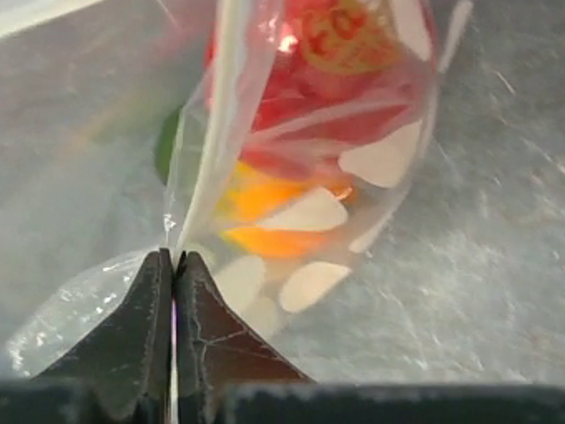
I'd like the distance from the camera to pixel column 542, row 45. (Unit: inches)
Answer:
About 10.5 inches
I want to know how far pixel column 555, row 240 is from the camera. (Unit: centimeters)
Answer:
About 28.0 centimeters
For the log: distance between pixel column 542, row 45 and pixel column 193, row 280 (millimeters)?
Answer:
About 203 millimeters
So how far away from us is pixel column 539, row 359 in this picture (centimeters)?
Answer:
About 29.3 centimeters
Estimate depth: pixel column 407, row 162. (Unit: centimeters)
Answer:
About 30.6 centimeters
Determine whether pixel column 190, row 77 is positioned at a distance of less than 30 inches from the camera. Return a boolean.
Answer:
True
